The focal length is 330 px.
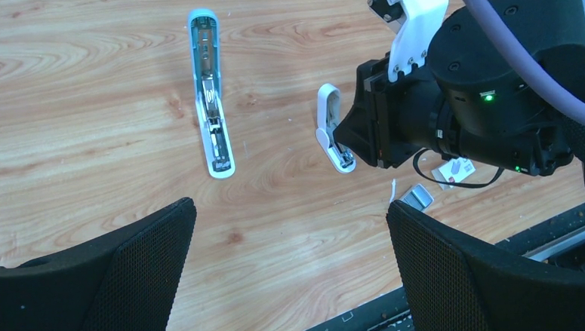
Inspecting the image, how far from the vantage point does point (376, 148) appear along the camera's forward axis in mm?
308

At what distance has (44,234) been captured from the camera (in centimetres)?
31.3

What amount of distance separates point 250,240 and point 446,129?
8.94 inches

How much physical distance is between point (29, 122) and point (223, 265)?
256 mm

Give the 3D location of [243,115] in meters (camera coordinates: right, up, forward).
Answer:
(-0.061, 0.062, 0.404)

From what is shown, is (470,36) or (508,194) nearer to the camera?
(470,36)

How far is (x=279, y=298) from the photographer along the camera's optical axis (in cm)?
34.9

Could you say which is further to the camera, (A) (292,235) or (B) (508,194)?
(B) (508,194)

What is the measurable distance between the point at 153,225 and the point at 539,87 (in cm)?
16.6

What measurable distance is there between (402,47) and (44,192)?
363mm

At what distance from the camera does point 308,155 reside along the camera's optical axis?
40.9 cm

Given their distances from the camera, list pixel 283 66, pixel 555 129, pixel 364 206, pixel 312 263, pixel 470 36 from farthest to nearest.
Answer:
pixel 283 66 > pixel 364 206 > pixel 312 263 > pixel 555 129 > pixel 470 36

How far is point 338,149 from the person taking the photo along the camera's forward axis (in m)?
0.404

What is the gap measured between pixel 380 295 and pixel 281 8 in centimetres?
40.8

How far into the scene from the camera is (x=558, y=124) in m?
0.187

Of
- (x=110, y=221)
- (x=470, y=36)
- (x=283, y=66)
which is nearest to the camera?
(x=470, y=36)

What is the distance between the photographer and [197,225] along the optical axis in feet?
1.151

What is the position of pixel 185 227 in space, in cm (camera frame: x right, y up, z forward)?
(-4.4, -2.6, 13.5)

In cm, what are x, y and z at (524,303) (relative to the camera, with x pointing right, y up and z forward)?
(4.4, -2.6, 6.1)

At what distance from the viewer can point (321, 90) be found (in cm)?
36.8

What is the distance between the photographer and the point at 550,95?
0.141m

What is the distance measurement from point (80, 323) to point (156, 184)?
0.993ft
